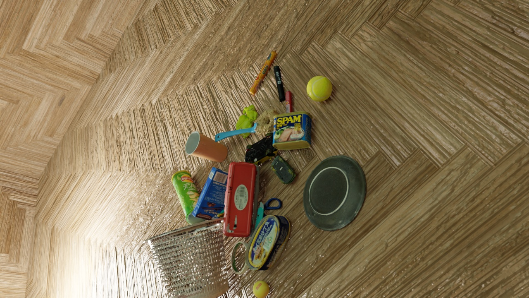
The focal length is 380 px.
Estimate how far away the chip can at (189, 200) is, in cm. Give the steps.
Edges: (178, 171), (198, 222)
True span parallel to the image plane ≈ 18.4 cm
Span in the image = √((198 − 178)² + (222 − 171)²) = 55 px
Distance from the camera = focal length × true span ÷ span in the image = 380 × 18.4 ÷ 55 = 127.1 cm
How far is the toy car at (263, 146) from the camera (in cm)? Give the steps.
Edges: (271, 133), (245, 161)
True span parallel to the image plane ≈ 11.2 cm
Span in the image = √((271 − 245)² + (161 − 133)²) = 38 px
Distance from the camera = focal length × true span ÷ span in the image = 380 × 11.2 ÷ 38 = 112.0 cm
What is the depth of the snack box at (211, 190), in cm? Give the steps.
Edges: (225, 171), (204, 219)
True span parallel to the image plane ≈ 15.7 cm
Span in the image = √((225 − 204)² + (219 − 171)²) = 52 px
Distance from the camera = focal length × true span ÷ span in the image = 380 × 15.7 ÷ 52 = 114.7 cm
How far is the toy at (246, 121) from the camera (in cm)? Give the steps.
Edges: (253, 105), (240, 135)
True span parallel to the image plane ≈ 10.4 cm
Span in the image = √((253 − 240)² + (135 − 105)²) = 33 px
Distance from the camera = focal length × true span ÷ span in the image = 380 × 10.4 ÷ 33 = 119.8 cm
